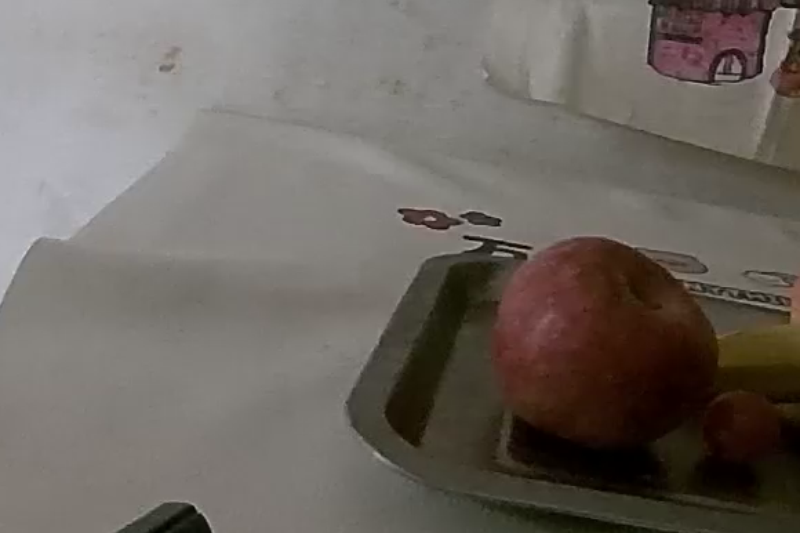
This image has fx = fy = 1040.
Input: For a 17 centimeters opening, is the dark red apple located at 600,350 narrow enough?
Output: Yes
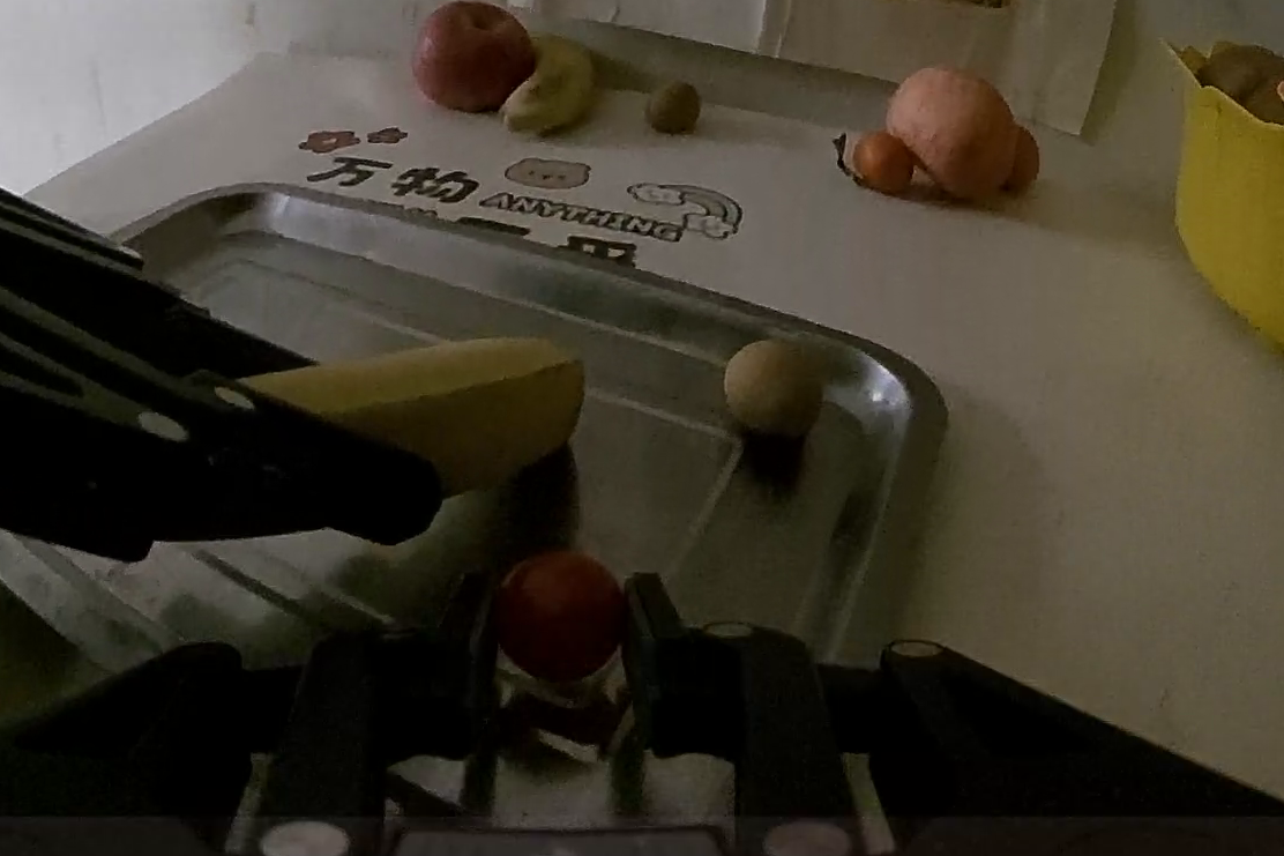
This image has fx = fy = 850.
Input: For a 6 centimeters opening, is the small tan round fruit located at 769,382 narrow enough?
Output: Yes
